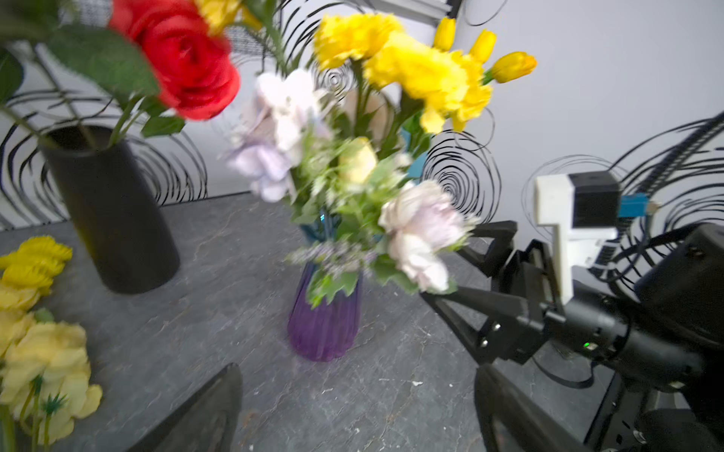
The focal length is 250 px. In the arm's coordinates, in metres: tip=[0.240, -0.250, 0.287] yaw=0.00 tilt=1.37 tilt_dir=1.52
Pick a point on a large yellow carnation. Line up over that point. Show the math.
Large yellow carnation: pixel (408, 63)
Going straight down, the gripper lands: below the picture
Error right in the picture ≈ 0.011 m
Error up in the picture ≈ 0.138 m
Picture right, in the arm's axes = (cos(yaw), sin(yaw)) = (cos(0.00), sin(0.00)) = (1.000, 0.000)
Picture up, in the arm's axes = (-sin(yaw), cos(yaw)) = (0.000, 1.000)
Move = error right × picture right + error up × picture up = 0.011 × (1.000, 0.000) + 0.138 × (0.000, 1.000) = (0.011, 0.138) m
Target = tip + move = (0.240, -0.250) + (0.011, 0.138) = (0.251, -0.112) m
Length of the move = √(0.011² + 0.138²) = 0.138 m
Lined up to begin with (within 0.02 m)? 0.138 ≥ 0.02, so no
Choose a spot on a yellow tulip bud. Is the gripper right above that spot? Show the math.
Yellow tulip bud: pixel (516, 64)
Going straight down, the gripper lands: below the picture
Error right in the picture ≈ 0.204 m
Error up in the picture ≈ 0.369 m
Picture right, in the arm's axes = (cos(yaw), sin(yaw)) = (cos(0.00), sin(0.00)) = (1.000, 0.000)
Picture up, in the arm's axes = (-sin(yaw), cos(yaw)) = (0.000, 1.000)
Move = error right × picture right + error up × picture up = 0.204 × (1.000, 0.000) + 0.369 × (0.000, 1.000) = (0.204, 0.369) m
Target = tip + move = (0.240, -0.250) + (0.204, 0.369) = (0.444, 0.119) m
Length of the move = √(0.204² + 0.369²) = 0.422 m
Lined up (within 0.02 m)? 0.422 ≥ 0.02, so no
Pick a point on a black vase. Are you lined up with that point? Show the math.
Black vase: pixel (121, 228)
Going straight down, the gripper lands: below the picture
Error right in the picture ≈ -0.268 m
Error up in the picture ≈ 0.206 m
Picture right, in the arm's axes = (cos(yaw), sin(yaw)) = (cos(0.00), sin(0.00)) = (1.000, 0.000)
Picture up, in the arm's axes = (-sin(yaw), cos(yaw)) = (0.000, 1.000)
Move = error right × picture right + error up × picture up = -0.268 × (1.000, 0.000) + 0.206 × (0.000, 1.000) = (-0.268, 0.206) m
Target = tip + move = (0.240, -0.250) + (-0.268, 0.206) = (-0.028, -0.044) m
Length of the move = √((-0.268)² + 0.206²) = 0.338 m
Lined up (within 0.02 m)? 0.338 ≥ 0.02, so no
